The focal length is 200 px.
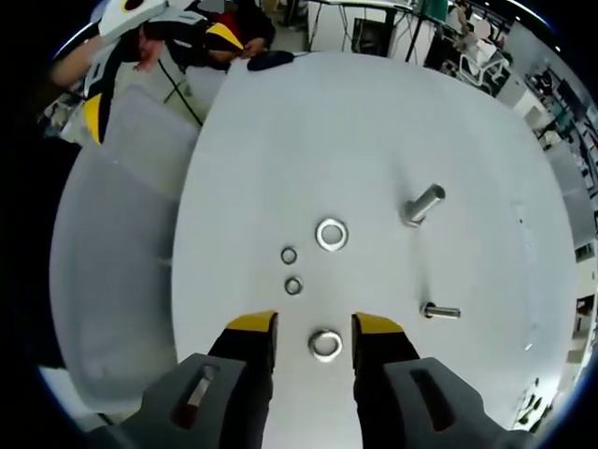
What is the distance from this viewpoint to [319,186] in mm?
236

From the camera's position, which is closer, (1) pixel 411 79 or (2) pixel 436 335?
(2) pixel 436 335

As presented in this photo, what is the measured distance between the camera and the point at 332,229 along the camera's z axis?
8.62 inches

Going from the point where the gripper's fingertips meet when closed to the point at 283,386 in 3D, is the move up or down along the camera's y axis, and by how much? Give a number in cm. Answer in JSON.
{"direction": "down", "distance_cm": 11.3}

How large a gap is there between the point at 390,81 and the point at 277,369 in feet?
1.761

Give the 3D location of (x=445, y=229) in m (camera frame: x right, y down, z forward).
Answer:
(0.182, 0.001, 0.215)

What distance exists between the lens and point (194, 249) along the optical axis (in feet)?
0.710

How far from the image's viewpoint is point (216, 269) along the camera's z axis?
209mm

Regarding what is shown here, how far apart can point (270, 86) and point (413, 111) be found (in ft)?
0.909

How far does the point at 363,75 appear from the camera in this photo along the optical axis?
321mm

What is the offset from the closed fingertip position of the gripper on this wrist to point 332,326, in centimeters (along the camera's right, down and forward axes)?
(2.3, 4.0, 6.3)

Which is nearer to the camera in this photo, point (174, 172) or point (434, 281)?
point (434, 281)

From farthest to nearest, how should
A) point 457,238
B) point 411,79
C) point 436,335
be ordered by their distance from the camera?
point 411,79, point 457,238, point 436,335

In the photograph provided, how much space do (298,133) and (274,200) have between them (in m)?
0.113

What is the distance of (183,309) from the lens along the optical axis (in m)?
0.194

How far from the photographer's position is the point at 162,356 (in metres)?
0.170

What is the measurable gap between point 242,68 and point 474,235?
58.1cm

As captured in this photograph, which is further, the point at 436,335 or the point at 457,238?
the point at 457,238

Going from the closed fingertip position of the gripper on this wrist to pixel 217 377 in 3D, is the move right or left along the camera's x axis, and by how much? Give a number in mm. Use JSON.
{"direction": "left", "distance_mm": 35}

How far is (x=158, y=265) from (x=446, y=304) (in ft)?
1.247

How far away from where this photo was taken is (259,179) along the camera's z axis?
242mm

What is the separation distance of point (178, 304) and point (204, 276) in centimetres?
5.5

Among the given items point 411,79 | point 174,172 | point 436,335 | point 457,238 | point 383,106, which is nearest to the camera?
point 436,335

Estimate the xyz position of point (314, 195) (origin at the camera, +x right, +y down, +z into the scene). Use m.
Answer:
(0.009, -0.040, 0.233)

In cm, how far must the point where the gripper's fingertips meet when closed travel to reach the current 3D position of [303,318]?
7.4

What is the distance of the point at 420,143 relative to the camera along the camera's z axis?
0.847 feet

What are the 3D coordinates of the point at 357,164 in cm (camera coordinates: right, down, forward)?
(6.7, -8.5, 24.5)
